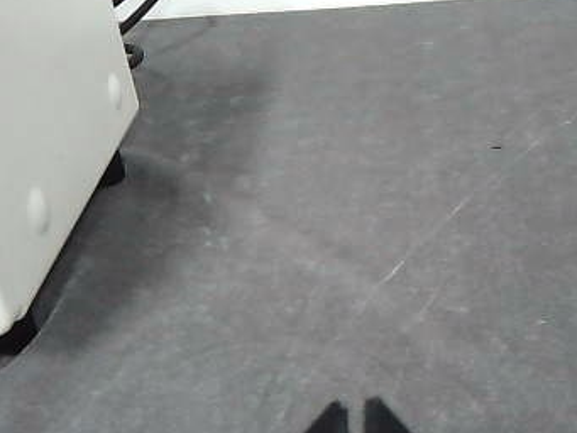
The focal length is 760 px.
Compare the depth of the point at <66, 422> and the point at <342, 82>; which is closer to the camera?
point at <66, 422>
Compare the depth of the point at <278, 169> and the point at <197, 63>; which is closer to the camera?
point at <278, 169>
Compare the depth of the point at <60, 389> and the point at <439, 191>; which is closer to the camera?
point at <60, 389>
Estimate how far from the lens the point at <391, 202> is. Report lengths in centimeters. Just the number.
39.9
